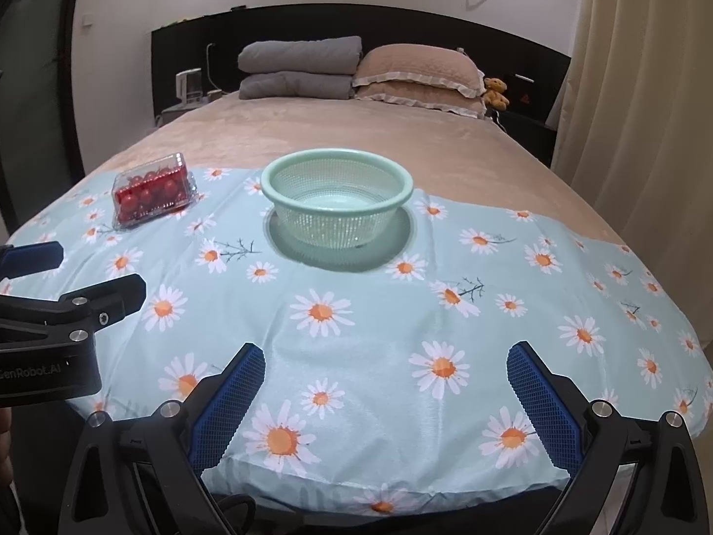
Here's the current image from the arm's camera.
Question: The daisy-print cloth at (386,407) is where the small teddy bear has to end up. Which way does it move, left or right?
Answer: left

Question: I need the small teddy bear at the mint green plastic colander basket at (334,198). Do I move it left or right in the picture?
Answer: left

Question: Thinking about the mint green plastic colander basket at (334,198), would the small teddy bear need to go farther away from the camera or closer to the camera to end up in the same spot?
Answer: closer

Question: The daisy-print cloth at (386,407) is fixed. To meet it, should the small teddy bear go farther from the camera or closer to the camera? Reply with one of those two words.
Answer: closer

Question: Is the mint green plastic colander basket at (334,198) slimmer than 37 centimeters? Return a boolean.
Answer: True

